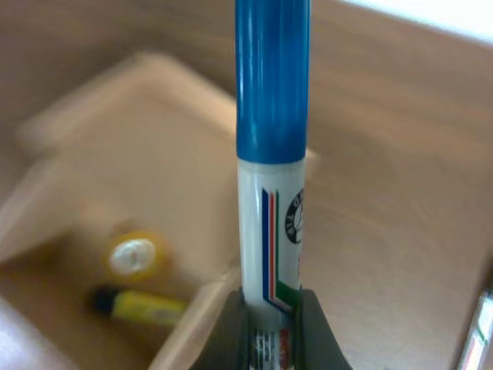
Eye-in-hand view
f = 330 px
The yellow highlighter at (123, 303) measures thirty-one millimetres across.
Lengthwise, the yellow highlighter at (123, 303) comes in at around one hundred seven millimetres.
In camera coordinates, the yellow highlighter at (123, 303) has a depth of three hundred sixty-five millimetres.
